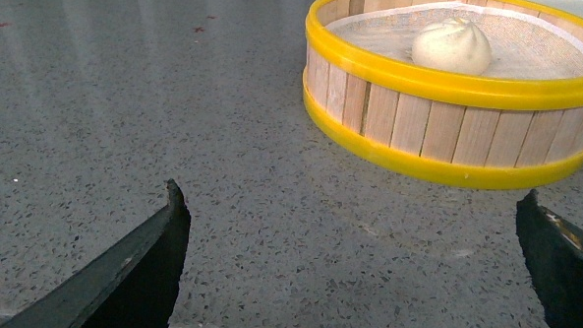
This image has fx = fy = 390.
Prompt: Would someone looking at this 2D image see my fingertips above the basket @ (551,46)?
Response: no

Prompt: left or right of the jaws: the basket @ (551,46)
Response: right

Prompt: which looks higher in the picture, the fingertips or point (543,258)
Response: the fingertips

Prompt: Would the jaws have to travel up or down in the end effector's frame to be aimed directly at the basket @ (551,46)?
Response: down

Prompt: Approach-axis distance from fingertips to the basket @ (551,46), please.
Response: 24.5 cm

